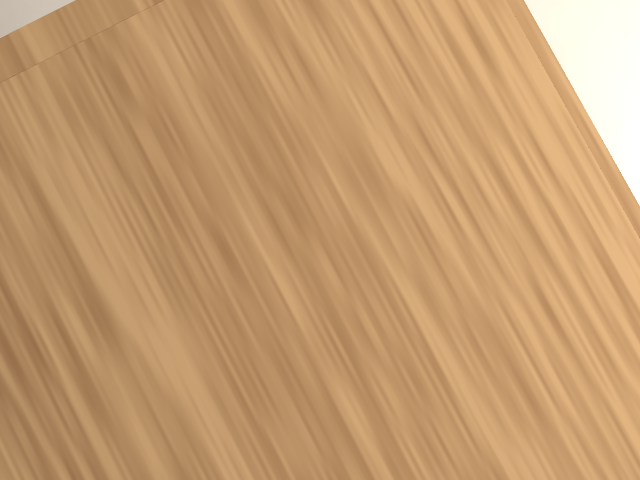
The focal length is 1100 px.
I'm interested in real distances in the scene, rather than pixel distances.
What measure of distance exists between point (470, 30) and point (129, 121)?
0.088 meters

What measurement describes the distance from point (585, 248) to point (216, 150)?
94 millimetres

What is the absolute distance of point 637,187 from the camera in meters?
0.733

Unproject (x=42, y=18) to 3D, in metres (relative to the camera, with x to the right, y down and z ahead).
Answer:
(-0.070, -0.056, 0.276)

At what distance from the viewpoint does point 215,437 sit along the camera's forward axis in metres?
0.266

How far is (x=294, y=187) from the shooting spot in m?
0.272

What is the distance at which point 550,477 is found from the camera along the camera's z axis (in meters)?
0.265

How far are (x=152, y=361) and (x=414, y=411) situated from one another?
0.212 feet

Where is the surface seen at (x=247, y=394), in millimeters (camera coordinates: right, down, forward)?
(-18, 37, 267)

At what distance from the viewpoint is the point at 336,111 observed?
0.274 m

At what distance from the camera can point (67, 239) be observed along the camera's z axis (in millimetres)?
271

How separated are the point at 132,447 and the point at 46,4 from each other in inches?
21.40

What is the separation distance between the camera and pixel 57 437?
265mm

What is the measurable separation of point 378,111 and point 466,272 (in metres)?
0.045

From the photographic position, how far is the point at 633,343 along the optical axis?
0.268 m

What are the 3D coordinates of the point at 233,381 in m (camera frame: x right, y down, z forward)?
(-0.021, 0.034, 0.267)

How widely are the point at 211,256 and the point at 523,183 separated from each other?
7.9 centimetres

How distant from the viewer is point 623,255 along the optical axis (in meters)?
0.271
